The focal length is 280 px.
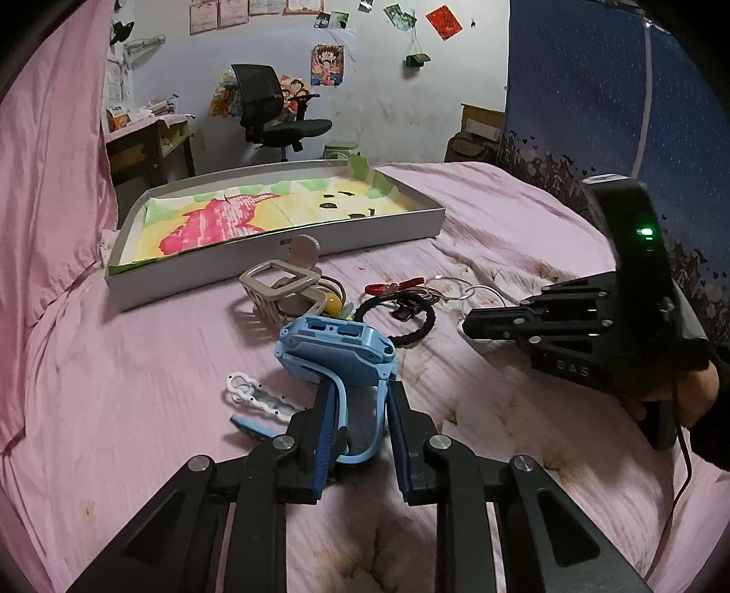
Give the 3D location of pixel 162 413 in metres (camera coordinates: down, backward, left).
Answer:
(0.052, -0.119, 0.108)

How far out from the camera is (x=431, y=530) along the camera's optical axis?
3.36 inches

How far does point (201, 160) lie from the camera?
1.548m

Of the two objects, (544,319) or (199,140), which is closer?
(544,319)

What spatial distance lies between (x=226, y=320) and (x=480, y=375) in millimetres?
171

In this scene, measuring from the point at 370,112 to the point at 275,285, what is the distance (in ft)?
7.759

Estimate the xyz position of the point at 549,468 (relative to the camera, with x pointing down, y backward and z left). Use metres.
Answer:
(0.076, -0.104, -0.096)

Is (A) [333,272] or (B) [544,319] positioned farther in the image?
(A) [333,272]

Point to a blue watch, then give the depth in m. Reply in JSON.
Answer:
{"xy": [336, 347], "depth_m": 0.118}

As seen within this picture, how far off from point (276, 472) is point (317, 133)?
1.768 meters

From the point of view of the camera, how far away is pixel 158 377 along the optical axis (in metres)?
0.137

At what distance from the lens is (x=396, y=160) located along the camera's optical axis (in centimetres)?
226.3

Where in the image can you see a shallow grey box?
(274, 256)

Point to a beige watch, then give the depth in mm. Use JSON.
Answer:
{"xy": [283, 283], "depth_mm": 173}

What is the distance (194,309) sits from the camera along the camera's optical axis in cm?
18.5

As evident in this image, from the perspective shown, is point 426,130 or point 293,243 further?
point 426,130

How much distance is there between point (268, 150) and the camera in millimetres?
1749

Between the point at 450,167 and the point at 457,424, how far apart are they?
0.676 metres

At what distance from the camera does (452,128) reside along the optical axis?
2.227m

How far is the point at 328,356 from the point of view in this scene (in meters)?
0.120

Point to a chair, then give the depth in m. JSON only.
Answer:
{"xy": [274, 110], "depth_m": 1.357}
